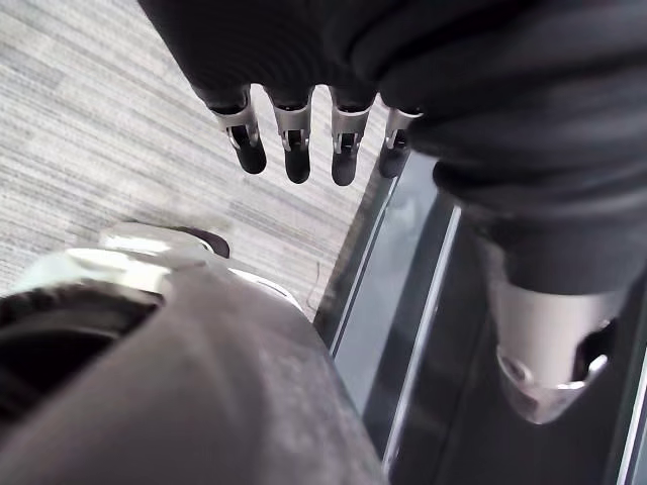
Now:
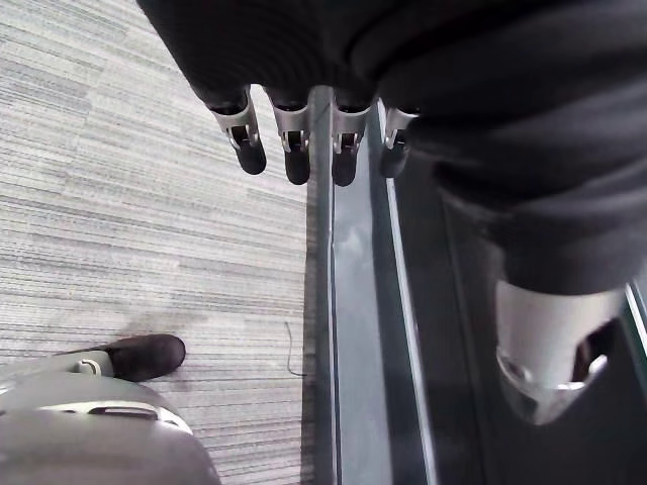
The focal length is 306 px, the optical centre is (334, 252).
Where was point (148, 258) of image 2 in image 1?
[219, 163]
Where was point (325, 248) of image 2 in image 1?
[378, 208]
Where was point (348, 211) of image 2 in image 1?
[413, 181]
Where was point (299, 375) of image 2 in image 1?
[314, 310]
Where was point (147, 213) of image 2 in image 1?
hidden
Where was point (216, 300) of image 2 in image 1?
[266, 221]
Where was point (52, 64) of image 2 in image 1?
out of view
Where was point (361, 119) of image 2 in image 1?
on the gripper
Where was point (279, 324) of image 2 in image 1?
[312, 262]
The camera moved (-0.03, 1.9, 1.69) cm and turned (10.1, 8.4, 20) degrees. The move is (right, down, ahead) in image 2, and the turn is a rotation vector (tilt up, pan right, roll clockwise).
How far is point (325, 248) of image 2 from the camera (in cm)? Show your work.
Match in image 1: (378, 208)
Lens distortion: small
Without the rotation = (378, 208) rotated by (-10.1, -8.4, -20) degrees = (325, 257)
Disparity in y = 257 − 248 = 9 px, too small to triangulate
Estimated depth ≈ 59.7 cm
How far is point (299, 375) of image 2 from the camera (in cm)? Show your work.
Match in image 1: (314, 310)
Lens distortion: small
Without the rotation = (314, 310) rotated by (-10.1, -8.4, -20) degrees = (299, 381)
Disparity in y = 381 − 375 = 6 px, too small to triangulate
Estimated depth ≈ 60.0 cm
